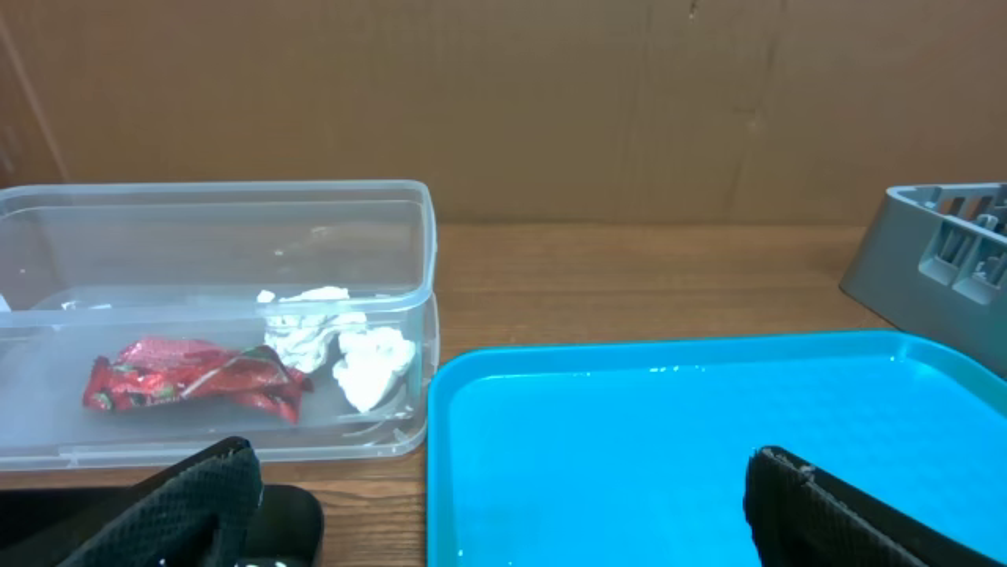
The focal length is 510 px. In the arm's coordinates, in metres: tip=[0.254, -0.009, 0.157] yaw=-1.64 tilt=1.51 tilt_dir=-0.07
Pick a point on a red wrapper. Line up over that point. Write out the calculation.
Red wrapper: at (165, 370)
Spot straight below the gripper: below the picture
Gap right in the picture ≈ -0.182 m
Gap up in the picture ≈ 0.155 m
Picture right, in the arm's axes = (cos(yaw), sin(yaw)) = (cos(-1.64), sin(-1.64)) = (-0.069, -0.998)
Picture up, in the arm's axes = (-sin(yaw), cos(yaw)) = (0.998, -0.069)
Move = gap right · picture right + gap up · picture up = -0.182 · (-0.069, -0.998) + 0.155 · (0.998, -0.069) = (0.167, 0.171) m
New position = tip + move = (0.254, -0.009) + (0.167, 0.171) = (0.421, 0.162) m
Length of the move = √(0.167² + 0.171²) = 0.239 m
Already lined up (within 0.02 m)? 0.239 ≥ 0.02, so no
